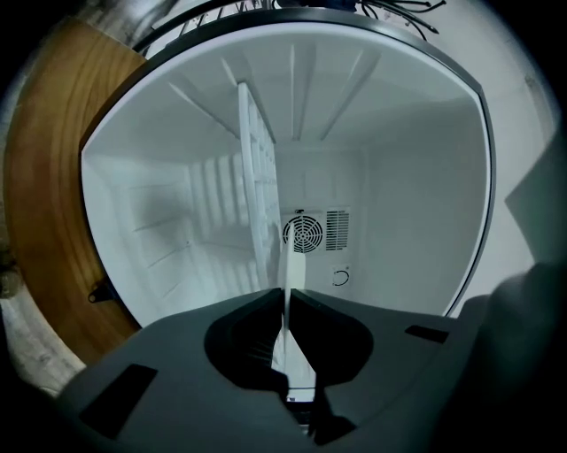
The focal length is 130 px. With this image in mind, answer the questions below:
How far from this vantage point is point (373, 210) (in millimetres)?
238

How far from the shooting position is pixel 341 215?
0.264m

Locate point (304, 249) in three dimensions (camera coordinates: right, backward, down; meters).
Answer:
(0.044, -0.284, 0.052)

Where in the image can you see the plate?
(290,283)

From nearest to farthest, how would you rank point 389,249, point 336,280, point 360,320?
1. point 360,320
2. point 389,249
3. point 336,280

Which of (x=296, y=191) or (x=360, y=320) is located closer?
(x=360, y=320)

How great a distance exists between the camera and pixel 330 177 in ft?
0.811

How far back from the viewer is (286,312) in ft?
0.315

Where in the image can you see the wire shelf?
(256,186)

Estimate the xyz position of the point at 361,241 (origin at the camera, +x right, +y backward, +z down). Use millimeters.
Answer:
(171, -273, 36)

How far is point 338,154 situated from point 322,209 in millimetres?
115

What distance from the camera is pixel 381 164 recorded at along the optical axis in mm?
204

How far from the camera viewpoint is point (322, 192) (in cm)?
25.5

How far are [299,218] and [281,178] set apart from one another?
0.285ft

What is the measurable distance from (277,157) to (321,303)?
0.815ft

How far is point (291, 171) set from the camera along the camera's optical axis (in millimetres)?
247

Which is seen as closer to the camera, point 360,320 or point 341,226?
point 360,320

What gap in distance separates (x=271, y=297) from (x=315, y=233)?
20.4 cm

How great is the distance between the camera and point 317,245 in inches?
11.12
